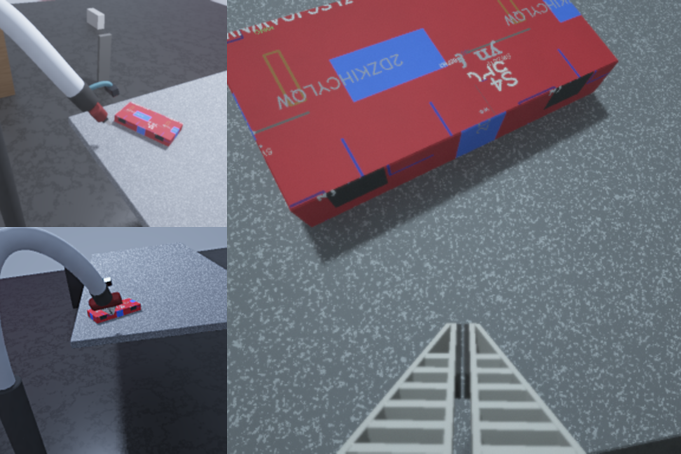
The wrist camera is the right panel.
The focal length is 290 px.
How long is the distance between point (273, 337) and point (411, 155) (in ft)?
0.362

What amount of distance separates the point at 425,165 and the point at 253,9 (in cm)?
15.9

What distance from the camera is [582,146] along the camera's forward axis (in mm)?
191

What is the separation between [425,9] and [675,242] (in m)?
0.208

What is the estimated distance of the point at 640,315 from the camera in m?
0.164

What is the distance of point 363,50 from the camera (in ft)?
0.517

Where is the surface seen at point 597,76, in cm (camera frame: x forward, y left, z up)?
(18.1, -9.1, 9.5)

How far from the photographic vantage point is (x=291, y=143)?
0.138m

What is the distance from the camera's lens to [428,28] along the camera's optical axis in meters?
0.167

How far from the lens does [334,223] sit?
6.25 inches

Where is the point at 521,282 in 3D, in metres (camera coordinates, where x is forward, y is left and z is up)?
(0.162, -0.038, -0.031)

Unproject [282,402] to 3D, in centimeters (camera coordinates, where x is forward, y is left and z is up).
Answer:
(13.4, 7.9, -8.1)

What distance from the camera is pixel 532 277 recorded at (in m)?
0.163

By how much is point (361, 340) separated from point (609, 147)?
0.193 metres

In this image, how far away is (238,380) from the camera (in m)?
0.135

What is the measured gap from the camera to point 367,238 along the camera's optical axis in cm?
15.9
